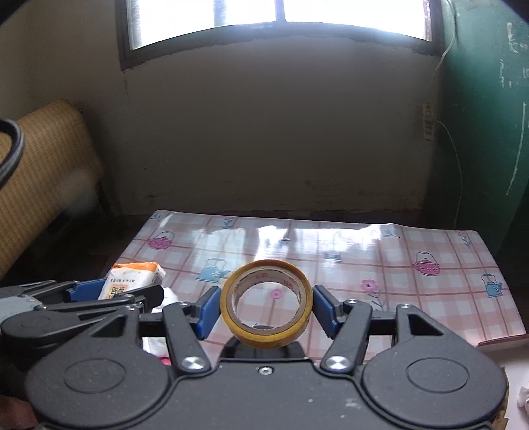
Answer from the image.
how wide the yellow tape roll is, in millimetres?
Answer: Approx. 49 mm.
How far from the camera would you say the yellow tape roll is, in millimetres?
Answer: Approx. 145 mm.
